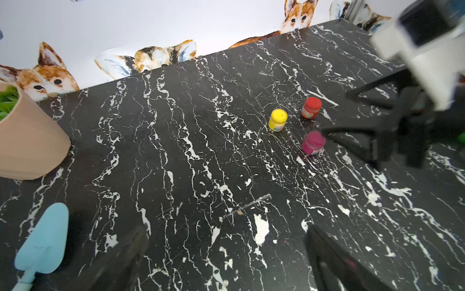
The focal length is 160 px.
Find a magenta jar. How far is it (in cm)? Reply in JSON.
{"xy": [311, 147], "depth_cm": 30.2}
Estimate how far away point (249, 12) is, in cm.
52.1
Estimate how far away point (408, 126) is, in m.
0.155
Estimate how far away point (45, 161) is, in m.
0.298
